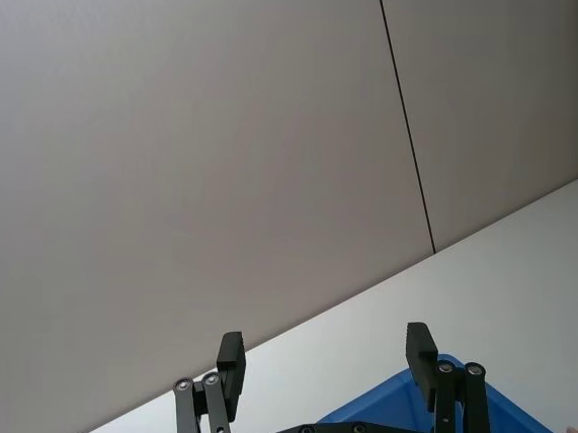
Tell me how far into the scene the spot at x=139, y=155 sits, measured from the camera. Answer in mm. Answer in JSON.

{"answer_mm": 488}

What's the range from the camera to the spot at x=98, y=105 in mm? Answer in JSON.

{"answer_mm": 462}

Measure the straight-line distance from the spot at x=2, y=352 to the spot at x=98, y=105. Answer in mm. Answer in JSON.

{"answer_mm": 307}

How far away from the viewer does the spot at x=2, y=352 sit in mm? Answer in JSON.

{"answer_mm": 475}

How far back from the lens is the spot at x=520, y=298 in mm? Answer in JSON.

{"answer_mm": 513}

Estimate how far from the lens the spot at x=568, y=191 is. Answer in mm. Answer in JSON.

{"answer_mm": 740}

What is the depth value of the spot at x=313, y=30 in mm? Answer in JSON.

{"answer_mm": 536}

